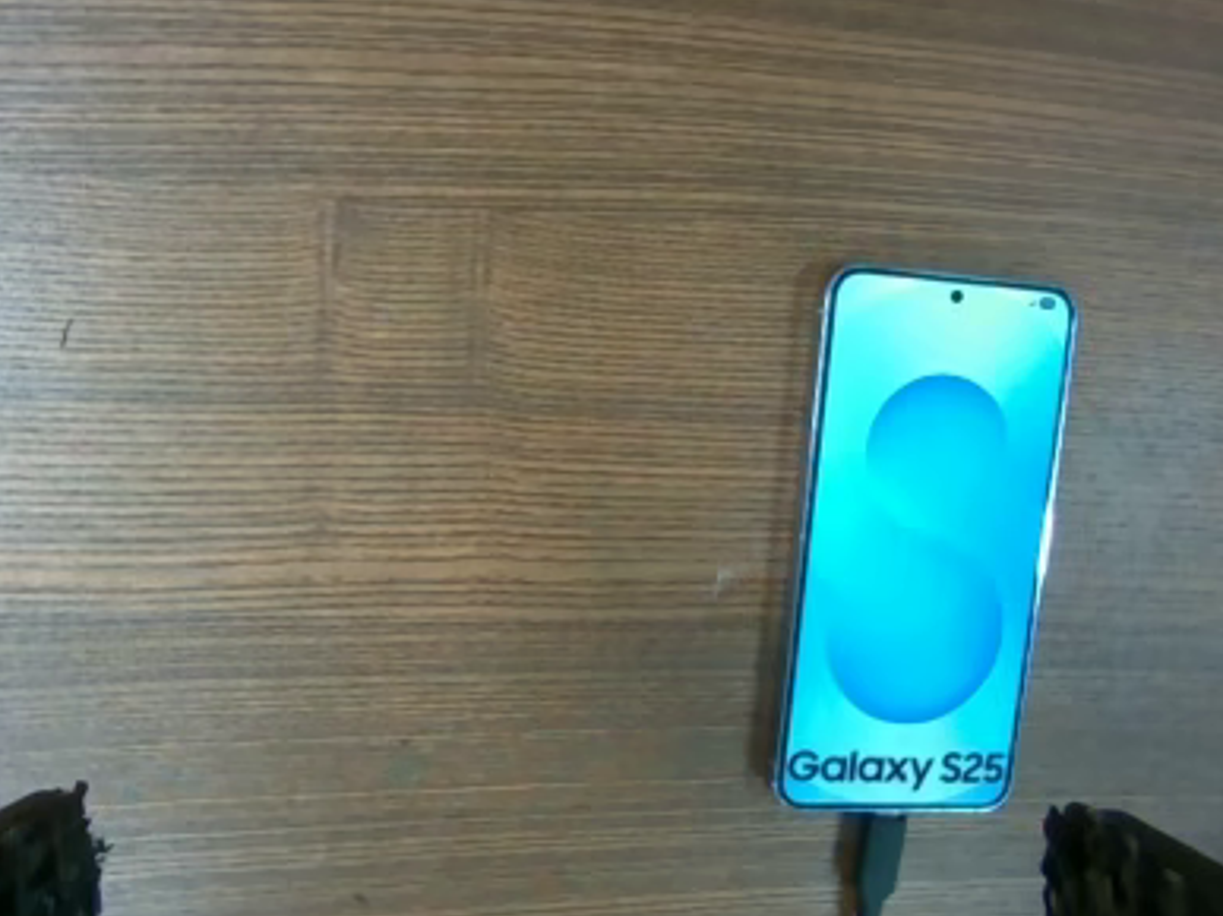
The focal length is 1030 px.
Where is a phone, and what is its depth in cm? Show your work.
Pixel: (946, 349)
Edges: (893, 811), (954, 277)
Size in pixels = √((954 - 893)² + (811 - 277)²) = 537 px
Real size ≈ 14.5 cm
Depth = focal length · real size / size in pixels = 1030 · 14.5 / 537 = 27.8 cm
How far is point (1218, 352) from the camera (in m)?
0.29
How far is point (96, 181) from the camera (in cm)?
23.3
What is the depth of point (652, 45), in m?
0.25
